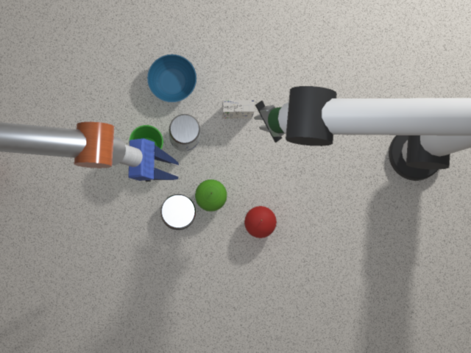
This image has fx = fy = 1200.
what is distance of the can at column 184, row 132 to the camera
(Unit: feet) No need to be exact.
9ft
What is the depth value of the bowl at column 171, row 78 in feet? No need to be exact.
10ft
How far away does the spot at column 121, row 119 sit from the point where this was shot in feet? No need to be exact.
10ft
